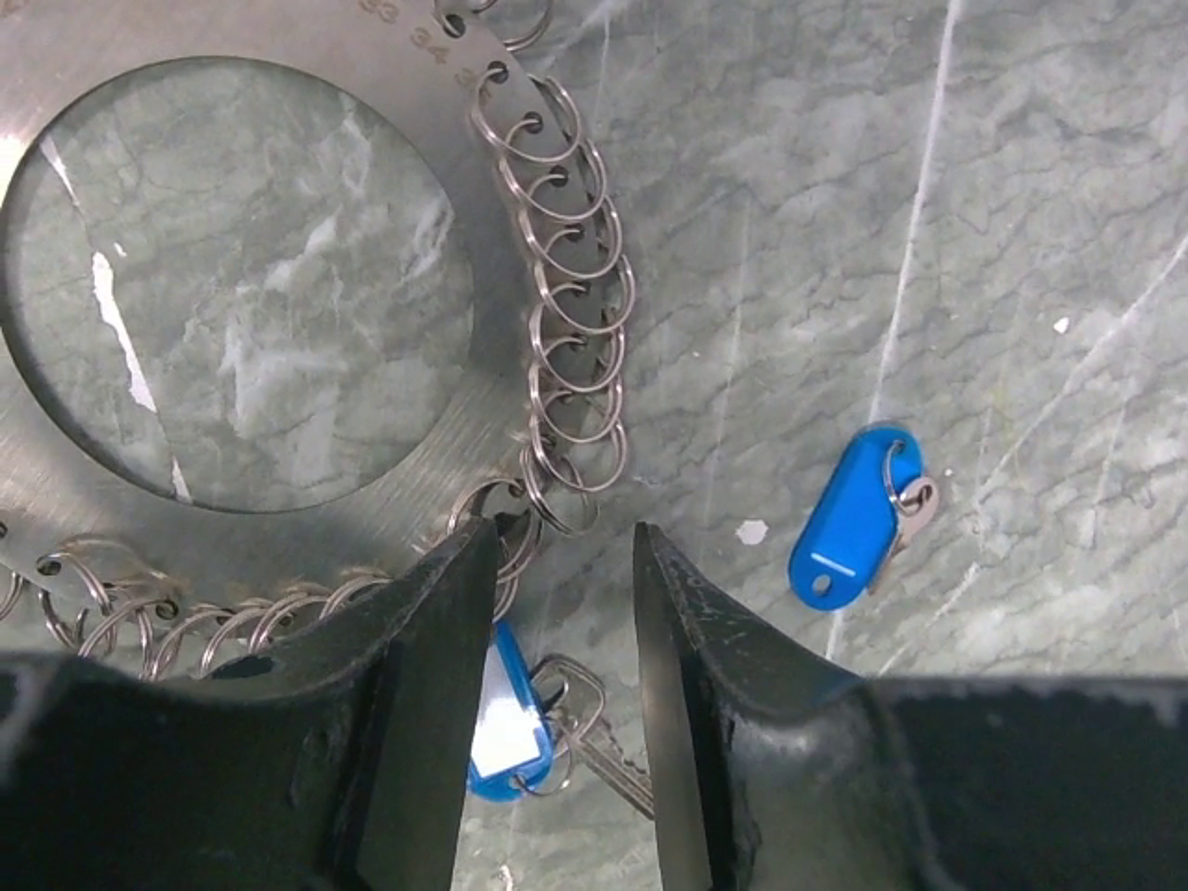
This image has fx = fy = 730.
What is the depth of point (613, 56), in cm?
15.1
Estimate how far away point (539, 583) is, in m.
0.167
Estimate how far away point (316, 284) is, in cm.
14.6
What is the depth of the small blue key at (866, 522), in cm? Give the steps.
Physical size ≈ 4.8 cm
Edge pixels: (821, 610), (911, 437)
Apparent size = √((911 - 821)² + (610 - 437)²) = 195 px
Distance = focal length × physical size / apparent size = 730 × 4.8 / 195 = 18.0 cm
